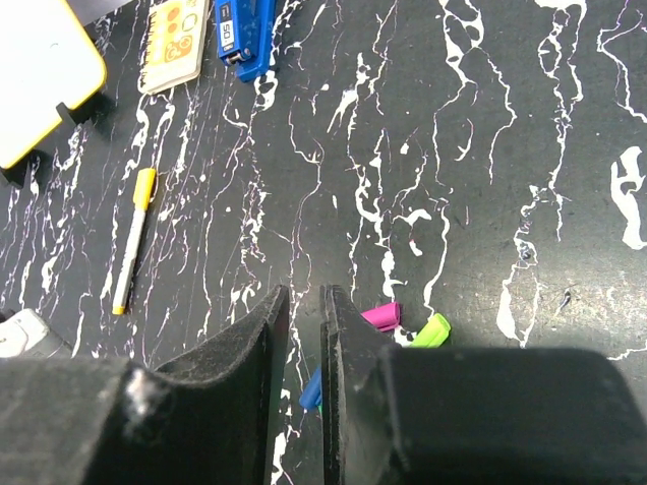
| sensor-to-spot at column 510, row 41 distance | 9.6 in |
| how much farther the spot at column 207, row 25 is than the spot at column 358, row 265 | 5.6 in |
| the spot at column 453, row 337 depth (from camera) | 8.8 in |
| the spot at column 215, row 213 depth from viewpoint | 13.5 in |
| depth of the spot at column 104, row 238 | 16.6 in |
| the spot at column 185, row 176 depth estimate | 14.7 in |
